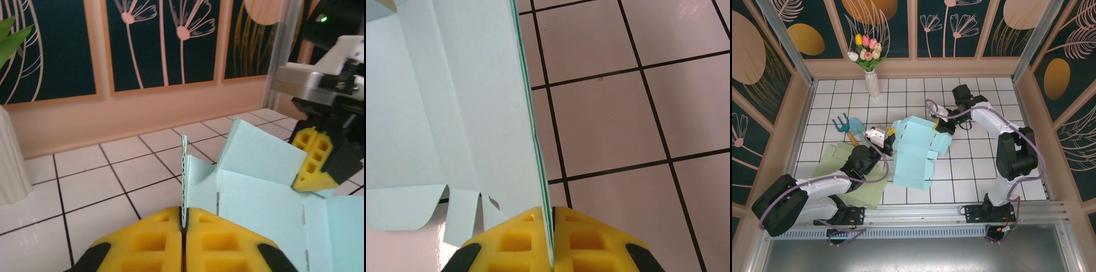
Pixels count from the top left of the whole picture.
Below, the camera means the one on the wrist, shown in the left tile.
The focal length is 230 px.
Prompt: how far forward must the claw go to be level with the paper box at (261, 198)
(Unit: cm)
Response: 7.9 cm.

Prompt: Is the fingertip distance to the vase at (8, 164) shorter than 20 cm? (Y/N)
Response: N.

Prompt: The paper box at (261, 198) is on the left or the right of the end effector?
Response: Right.

